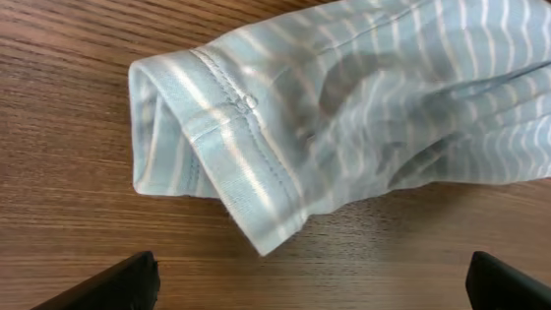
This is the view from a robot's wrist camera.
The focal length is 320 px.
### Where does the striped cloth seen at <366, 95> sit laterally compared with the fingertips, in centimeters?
Right 2.2 cm.

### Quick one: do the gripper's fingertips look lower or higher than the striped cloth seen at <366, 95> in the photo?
Lower.

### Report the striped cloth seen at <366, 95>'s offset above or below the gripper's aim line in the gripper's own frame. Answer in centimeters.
Up 3.5 cm.

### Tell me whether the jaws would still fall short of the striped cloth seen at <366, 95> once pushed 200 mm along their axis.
No.

